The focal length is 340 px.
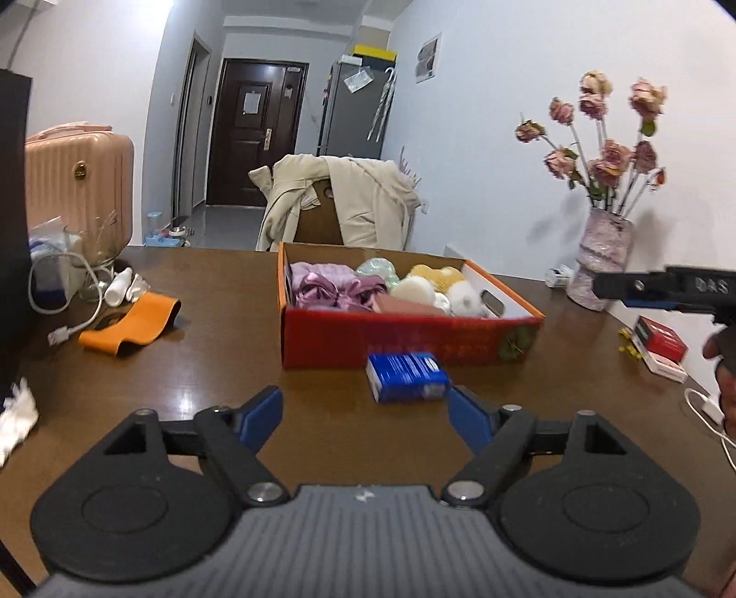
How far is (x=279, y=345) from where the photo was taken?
0.38 metres

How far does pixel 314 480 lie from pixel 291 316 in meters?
0.15

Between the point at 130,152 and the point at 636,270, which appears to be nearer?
the point at 130,152

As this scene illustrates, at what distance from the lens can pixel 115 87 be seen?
5.442 ft

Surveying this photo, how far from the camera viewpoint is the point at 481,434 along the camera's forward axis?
0.354ft

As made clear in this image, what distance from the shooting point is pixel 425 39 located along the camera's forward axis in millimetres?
1891

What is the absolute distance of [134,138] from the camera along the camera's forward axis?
6.277ft

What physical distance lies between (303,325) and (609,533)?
30.7 centimetres

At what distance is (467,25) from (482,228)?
1.20 meters

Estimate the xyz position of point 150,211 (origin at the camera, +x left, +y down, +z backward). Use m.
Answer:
(1.817, -0.797, -2.395)

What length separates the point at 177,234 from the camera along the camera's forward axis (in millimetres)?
2638

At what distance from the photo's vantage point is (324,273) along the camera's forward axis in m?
0.50

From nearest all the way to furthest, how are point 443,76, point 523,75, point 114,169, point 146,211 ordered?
point 114,169
point 523,75
point 443,76
point 146,211

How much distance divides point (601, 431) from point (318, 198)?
1.15 m

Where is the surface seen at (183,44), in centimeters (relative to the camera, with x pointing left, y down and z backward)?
(163.5, -234.3, -205.6)

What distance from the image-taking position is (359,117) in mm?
2679

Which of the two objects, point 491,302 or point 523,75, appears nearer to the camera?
point 491,302
